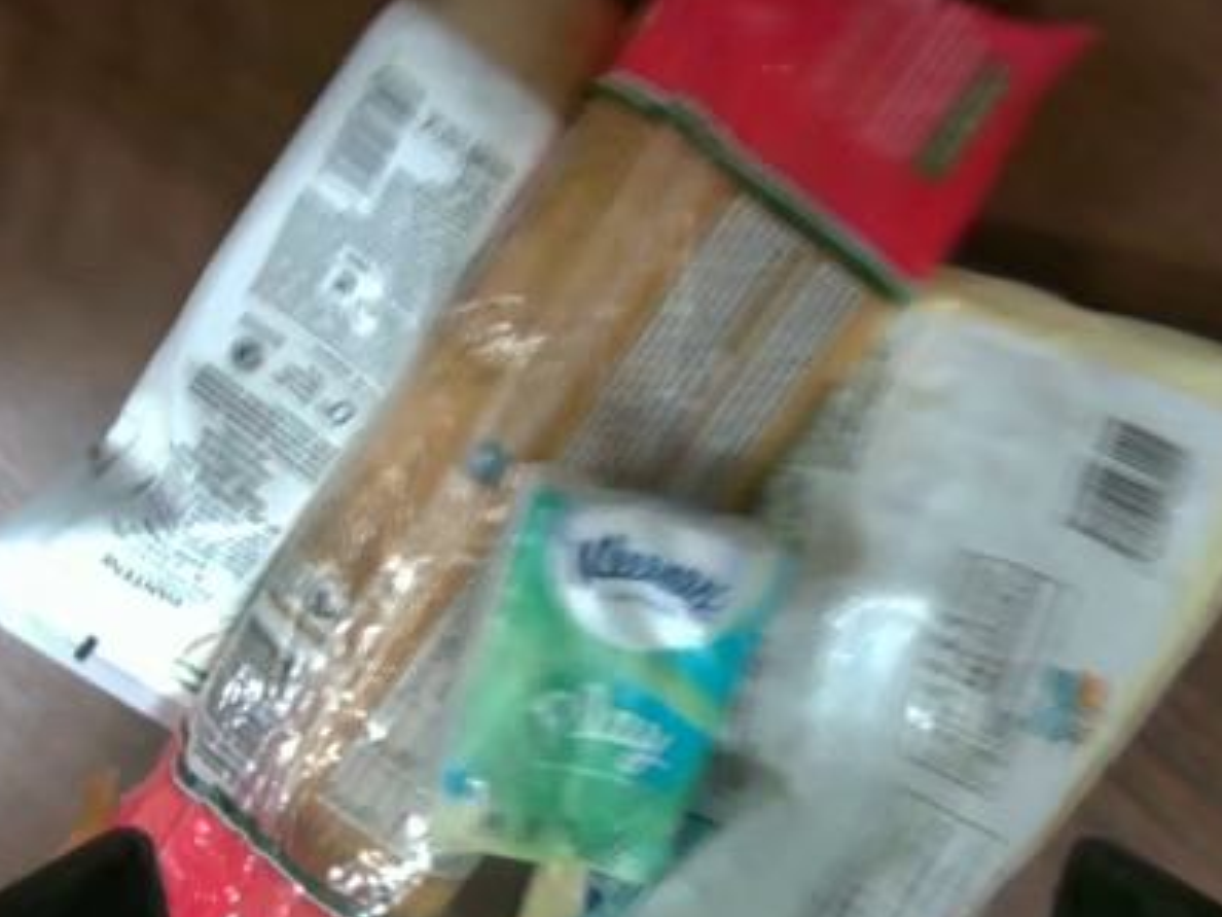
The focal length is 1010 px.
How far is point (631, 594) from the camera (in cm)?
18.4
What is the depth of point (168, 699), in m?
0.258
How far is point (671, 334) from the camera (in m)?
0.205
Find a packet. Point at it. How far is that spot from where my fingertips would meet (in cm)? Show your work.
Where the fingertips would meet: pixel (603, 885), depth: about 9.5 cm
Packet: pixel (637, 585), depth: about 18.4 cm
Ahead = object depth - fingertip depth = 18.4 - 9.5 = 8.9 cm
Right of the fingertips: about 0.6 cm
Down from the fingertips: about -2.3 cm
Total distance = sqrt(ahead^2 + right^2 + down^2) = sqrt(8.9^2 + 0.6^2 + (-2.3)^2) = 9.2 cm
